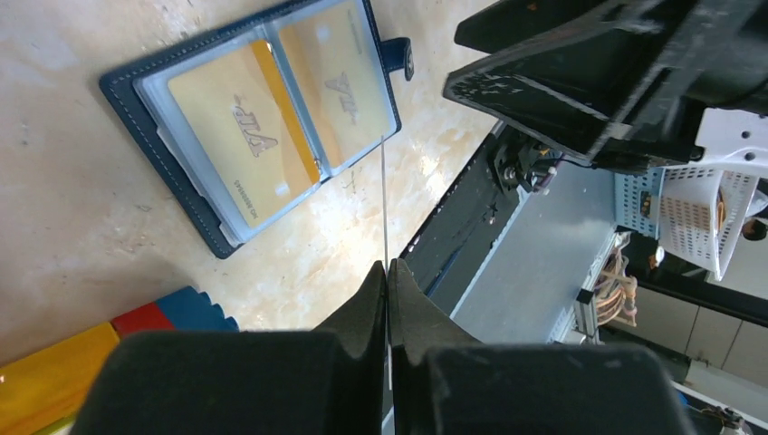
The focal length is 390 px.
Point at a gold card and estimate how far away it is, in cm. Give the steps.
Position in the image: (230, 94)
Endpoints: (215, 60), (294, 198)
Apparent size = √((294 - 215)² + (198 - 60)²) = 159 px
Physical size ≈ 8.4 cm
Distance = focal length · physical size / apparent size = 390 · 8.4 / 159 = 20.6 cm
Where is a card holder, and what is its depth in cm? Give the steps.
Position in the image: (254, 108)
Endpoints: (227, 26), (331, 176)
Apparent size = √((331 - 227)² + (176 - 26)²) = 183 px
Physical size ≈ 9.8 cm
Distance = focal length · physical size / apparent size = 390 · 9.8 / 183 = 20.9 cm
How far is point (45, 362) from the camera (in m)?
0.169
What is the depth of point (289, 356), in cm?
3.3
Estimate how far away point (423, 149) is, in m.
0.328
